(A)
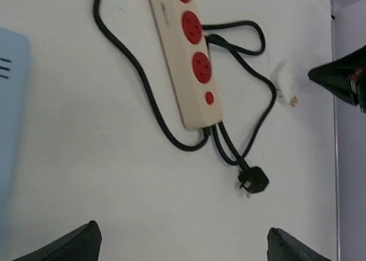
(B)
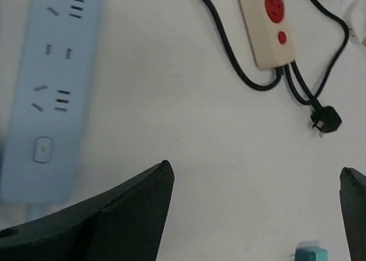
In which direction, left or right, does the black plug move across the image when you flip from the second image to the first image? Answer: Left
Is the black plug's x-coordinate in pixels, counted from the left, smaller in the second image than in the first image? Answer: No
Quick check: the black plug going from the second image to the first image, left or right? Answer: Left
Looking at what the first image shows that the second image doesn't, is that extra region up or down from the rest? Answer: Up
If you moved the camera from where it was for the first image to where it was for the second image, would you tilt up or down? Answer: Down
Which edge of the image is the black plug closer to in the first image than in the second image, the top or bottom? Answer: Bottom
